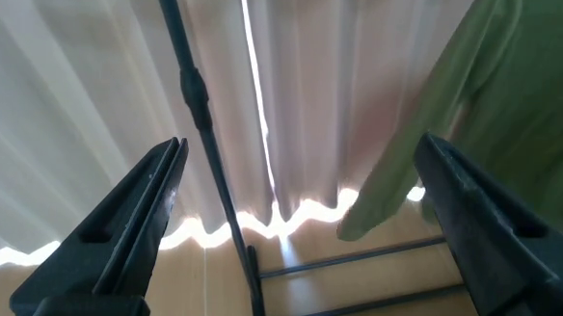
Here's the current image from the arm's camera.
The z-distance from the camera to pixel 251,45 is 68.2 centimeters.
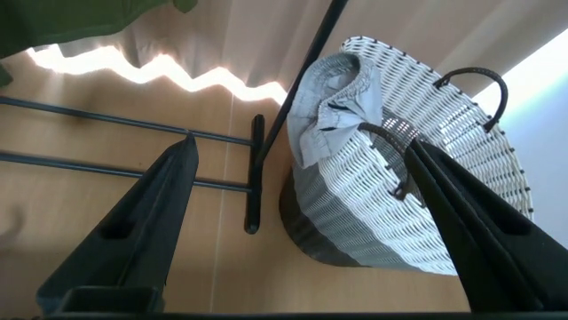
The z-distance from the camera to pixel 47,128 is 66.3 centimeters.
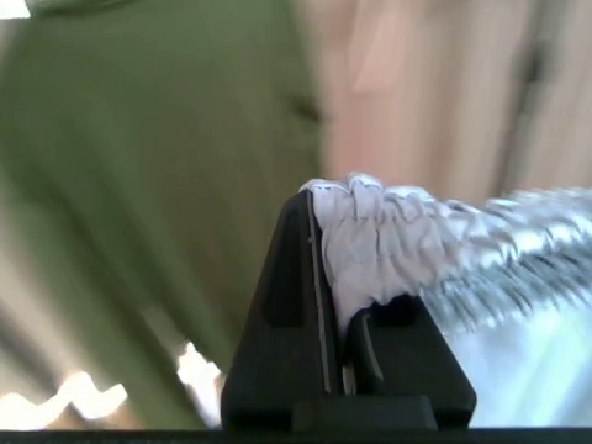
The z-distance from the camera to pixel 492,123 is 87.7 centimeters.
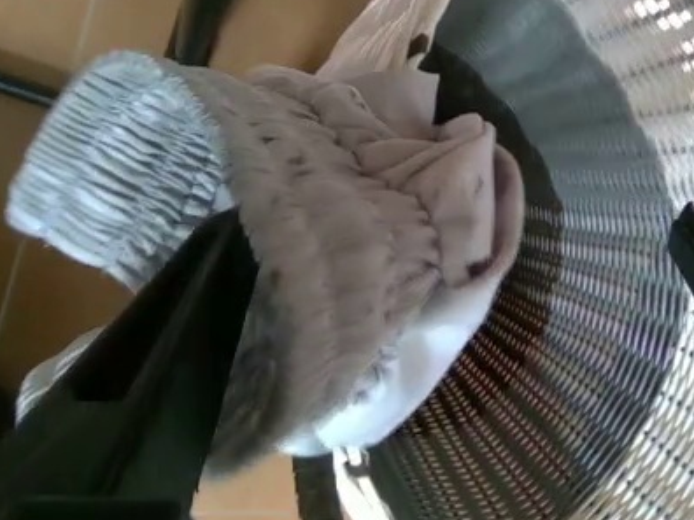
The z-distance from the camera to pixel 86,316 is 60.3 centimeters.
